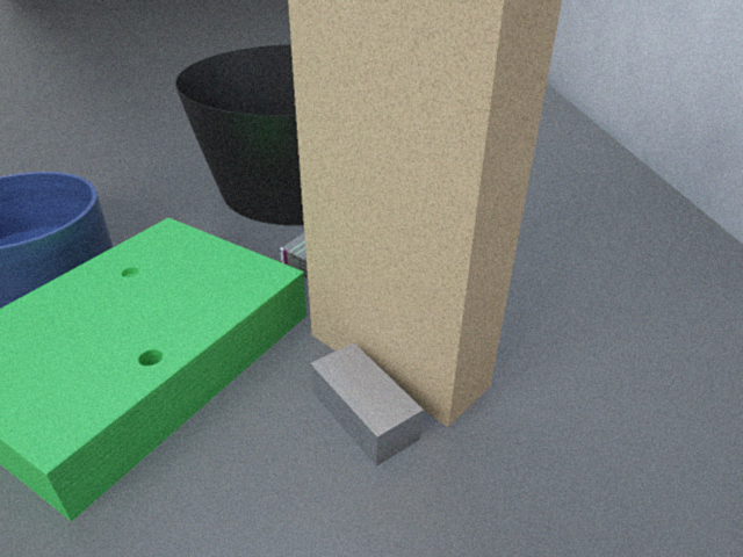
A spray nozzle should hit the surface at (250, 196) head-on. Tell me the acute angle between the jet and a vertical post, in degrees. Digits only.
77

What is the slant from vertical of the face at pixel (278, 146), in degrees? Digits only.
11

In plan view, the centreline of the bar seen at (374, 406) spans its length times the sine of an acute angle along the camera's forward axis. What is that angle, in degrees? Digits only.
54

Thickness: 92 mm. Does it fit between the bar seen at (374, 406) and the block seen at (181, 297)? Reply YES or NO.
NO.

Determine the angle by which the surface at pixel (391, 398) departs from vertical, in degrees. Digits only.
90

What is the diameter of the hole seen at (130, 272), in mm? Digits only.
11

